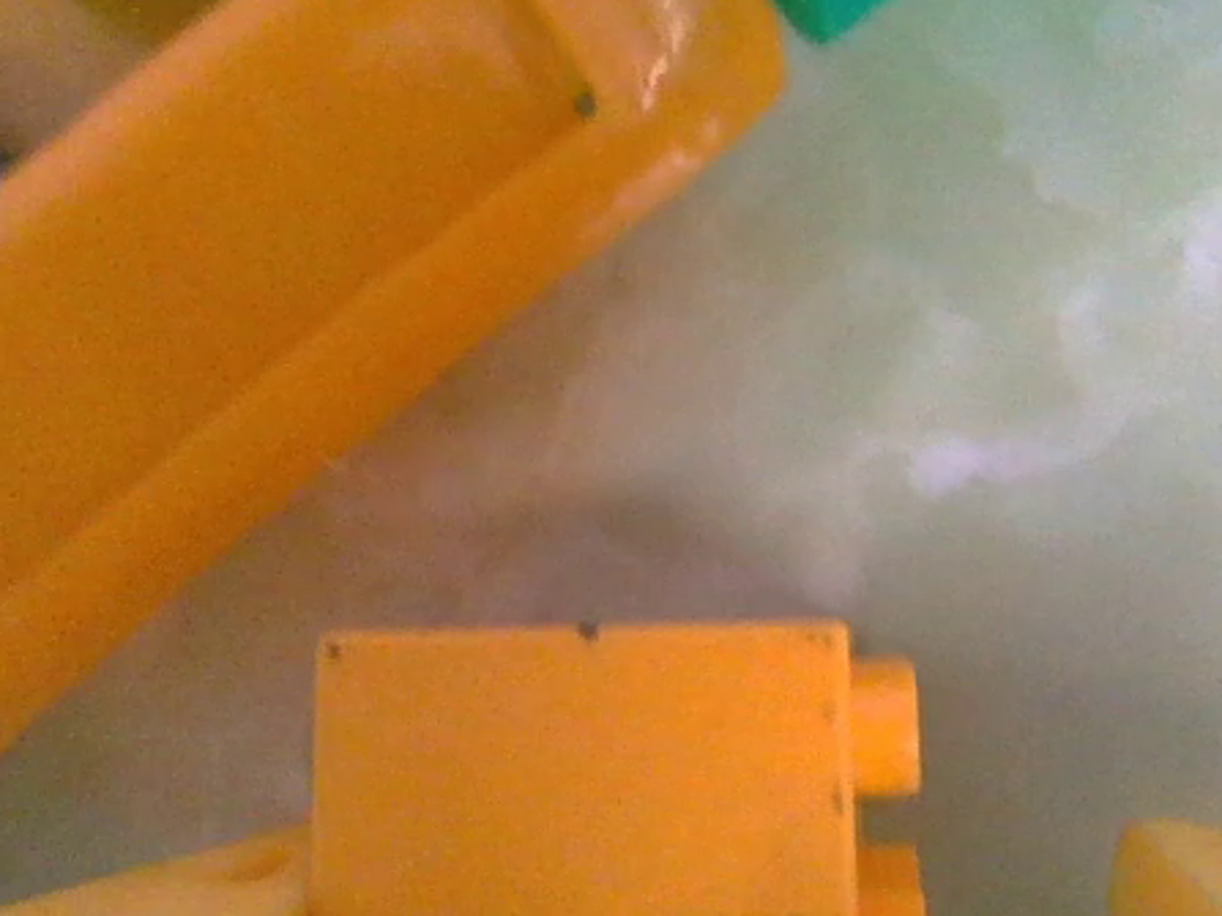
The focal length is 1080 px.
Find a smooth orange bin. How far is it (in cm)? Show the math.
Location: (512, 50)
Opposite edges: (82, 120), (353, 441)
Apparent size = √((353 - 82)² + (441 - 120)²) = 420 px
Real size ≈ 2.8 cm
Depth = focal length · real size / apparent size = 1080 · 2.8 / 420 = 7.2 cm
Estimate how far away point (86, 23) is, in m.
0.122
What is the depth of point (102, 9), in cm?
12.2
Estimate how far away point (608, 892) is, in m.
0.074
